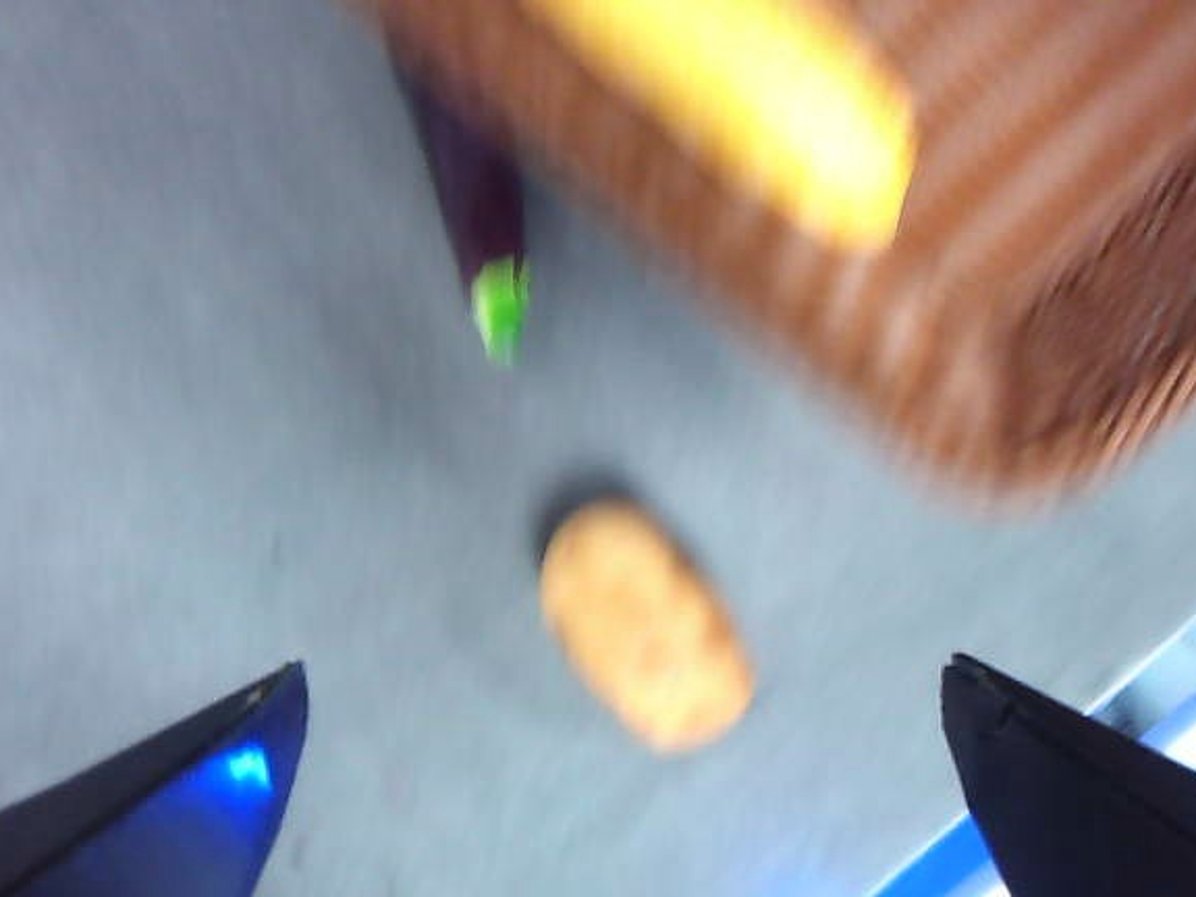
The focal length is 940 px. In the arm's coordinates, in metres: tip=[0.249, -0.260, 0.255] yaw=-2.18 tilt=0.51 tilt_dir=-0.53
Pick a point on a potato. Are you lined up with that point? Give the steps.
Potato: pixel (644, 655)
Spot straight below the gripper: (654, 664)
Offset right in the picture ≈ -0.004 m
Offset up in the picture ≈ 0.004 m
Picture right, in the arm's axes = (cos(yaw), sin(yaw)) = (cos(-2.18), sin(-2.18)) = (-0.572, -0.820)
Picture up, in the arm's axes = (-sin(yaw), cos(yaw)) = (0.820, -0.572)
Move = offset right · picture right + offset up · picture up = -0.004 · (-0.572, -0.820) + 0.004 · (0.820, -0.572) = (0.006, 0.001) m
Target = tip + move = (0.249, -0.260) + (0.006, 0.001) = (0.255, -0.259) m
Length of the move = √(0.006² + 0.001²) = 0.006 m
Lined up (within 0.02 m)? 0.006 < 0.02, so yes
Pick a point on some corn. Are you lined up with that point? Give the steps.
Corn: pixel (748, 94)
Spot straight below the gripper: (654, 664)
Offset right in the picture ≈ 0.025 m
Offset up in the picture ≈ 0.135 m
Picture right, in the arm's axes = (cos(yaw), sin(yaw)) = (cos(-2.18), sin(-2.18)) = (-0.572, -0.820)
Picture up, in the arm's axes = (-sin(yaw), cos(yaw)) = (0.820, -0.572)
Move = offset right · picture right + offset up · picture up = 0.025 · (-0.572, -0.820) + 0.135 · (0.820, -0.572) = (0.096, -0.098) m
Target = tip + move = (0.249, -0.260) + (0.096, -0.098) = (0.345, -0.358) m
Length of the move = √(0.096² + (-0.098)²) = 0.137 m
Lined up (within 0.02 m)? 0.137 ≥ 0.02, so no
